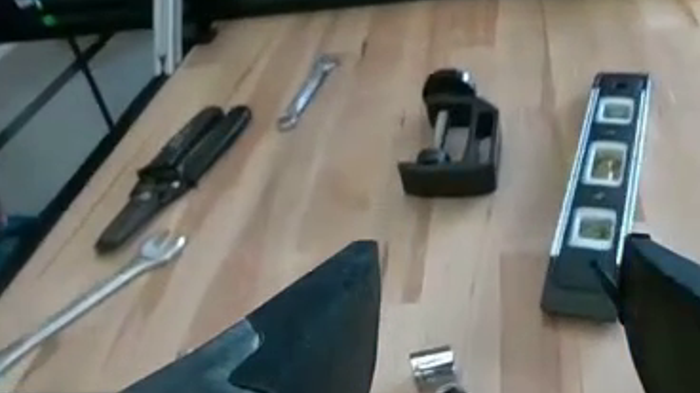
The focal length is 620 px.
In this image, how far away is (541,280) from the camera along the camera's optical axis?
0.333 metres

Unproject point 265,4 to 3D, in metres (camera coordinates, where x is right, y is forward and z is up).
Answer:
(-0.090, 0.677, 0.209)

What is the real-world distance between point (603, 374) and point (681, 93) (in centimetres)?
24.6

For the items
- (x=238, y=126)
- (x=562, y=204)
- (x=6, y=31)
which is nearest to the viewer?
(x=562, y=204)

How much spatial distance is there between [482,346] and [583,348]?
0.051m

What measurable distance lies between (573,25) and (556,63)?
0.066 m

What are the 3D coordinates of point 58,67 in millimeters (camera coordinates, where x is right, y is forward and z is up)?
(-1124, 2565, 510)

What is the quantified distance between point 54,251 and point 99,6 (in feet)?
1.338

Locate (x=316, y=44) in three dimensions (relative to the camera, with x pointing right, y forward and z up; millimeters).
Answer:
(-31, 609, 150)

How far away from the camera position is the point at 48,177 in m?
1.959

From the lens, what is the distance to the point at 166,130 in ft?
1.797

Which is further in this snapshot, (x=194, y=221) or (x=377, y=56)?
(x=377, y=56)

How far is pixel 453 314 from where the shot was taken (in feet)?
1.089

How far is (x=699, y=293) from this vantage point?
7.5 cm

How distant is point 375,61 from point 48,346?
13.06 inches

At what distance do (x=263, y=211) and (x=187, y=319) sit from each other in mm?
90

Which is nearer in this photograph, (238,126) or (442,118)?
(442,118)

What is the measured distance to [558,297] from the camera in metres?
0.309

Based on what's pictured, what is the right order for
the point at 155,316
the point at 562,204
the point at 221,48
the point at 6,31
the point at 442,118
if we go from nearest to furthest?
the point at 562,204, the point at 155,316, the point at 442,118, the point at 221,48, the point at 6,31

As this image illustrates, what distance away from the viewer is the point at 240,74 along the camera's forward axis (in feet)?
1.948

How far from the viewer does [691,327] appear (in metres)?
0.074

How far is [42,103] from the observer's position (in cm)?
231.6

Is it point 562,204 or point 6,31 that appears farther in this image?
point 6,31
